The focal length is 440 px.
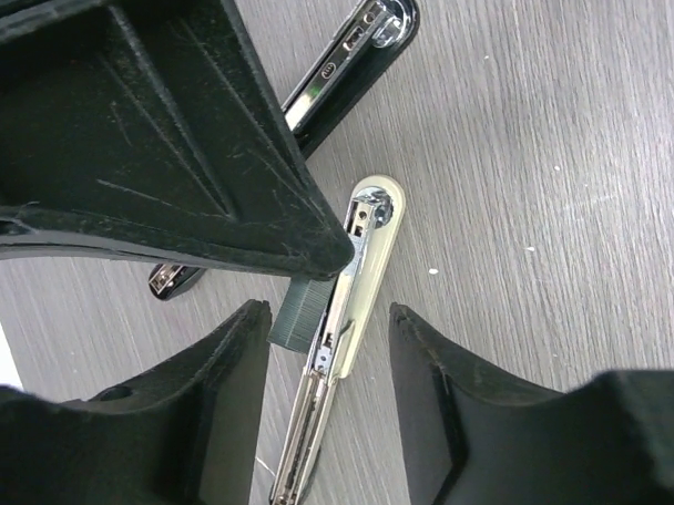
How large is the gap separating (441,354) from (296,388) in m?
0.281

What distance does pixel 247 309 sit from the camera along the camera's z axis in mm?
130

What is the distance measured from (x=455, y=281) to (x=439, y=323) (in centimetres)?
3.2

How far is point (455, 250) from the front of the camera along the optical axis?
0.284 meters

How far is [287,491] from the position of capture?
13.70 inches

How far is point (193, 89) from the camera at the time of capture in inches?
3.90

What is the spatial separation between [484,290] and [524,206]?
0.059m

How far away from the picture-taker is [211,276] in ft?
1.199

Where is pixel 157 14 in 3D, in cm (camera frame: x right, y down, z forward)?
(-3.8, -5.1, 9.3)

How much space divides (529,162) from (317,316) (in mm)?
191

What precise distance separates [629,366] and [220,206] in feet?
0.874

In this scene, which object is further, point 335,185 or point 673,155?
point 335,185

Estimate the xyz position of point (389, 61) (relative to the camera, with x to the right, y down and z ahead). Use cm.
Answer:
(3.3, -12.0, 27.4)

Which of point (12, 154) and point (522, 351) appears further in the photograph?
point (522, 351)

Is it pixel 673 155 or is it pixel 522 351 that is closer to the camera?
pixel 673 155

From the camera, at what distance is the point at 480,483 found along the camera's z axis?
6.2 centimetres

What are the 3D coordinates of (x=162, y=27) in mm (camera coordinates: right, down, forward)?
(-38, -50, 96)

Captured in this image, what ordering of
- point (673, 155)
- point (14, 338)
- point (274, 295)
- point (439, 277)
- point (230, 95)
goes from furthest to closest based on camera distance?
point (14, 338) → point (274, 295) → point (439, 277) → point (673, 155) → point (230, 95)

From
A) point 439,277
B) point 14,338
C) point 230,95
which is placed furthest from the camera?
point 14,338

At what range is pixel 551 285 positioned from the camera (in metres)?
0.264

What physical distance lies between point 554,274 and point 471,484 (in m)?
0.229

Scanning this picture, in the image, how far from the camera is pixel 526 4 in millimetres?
241

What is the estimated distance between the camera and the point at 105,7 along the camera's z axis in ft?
0.259
